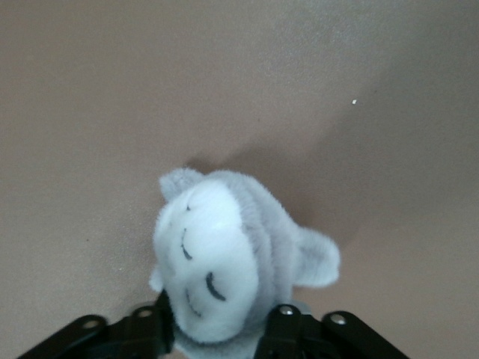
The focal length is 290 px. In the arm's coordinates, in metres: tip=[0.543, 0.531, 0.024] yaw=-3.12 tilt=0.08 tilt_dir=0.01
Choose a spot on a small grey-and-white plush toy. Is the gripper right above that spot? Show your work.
Small grey-and-white plush toy: pixel (233, 254)
Spot straight below the gripper: (222, 286)
Gap right in the image ≈ 0.011 m
Gap up in the image ≈ 0.033 m
Image right, in the arm's axes = (cos(yaw), sin(yaw)) = (cos(-3.12), sin(-3.12)) = (-1.000, -0.022)
Image up, in the arm's axes = (-sin(yaw), cos(yaw)) = (0.022, -1.000)
Move = gap right × image right + gap up × image up = 0.011 × (-1.000, -0.022) + 0.033 × (0.022, -1.000) = (-0.010, -0.033) m
Goal = tip + move = (0.543, 0.531) + (-0.010, -0.033) = (0.533, 0.498) m
Length of the move = √((-0.010)² + (-0.033)²) = 0.034 m
Lined up (within 0.02 m)? 0.034 ≥ 0.02, so no
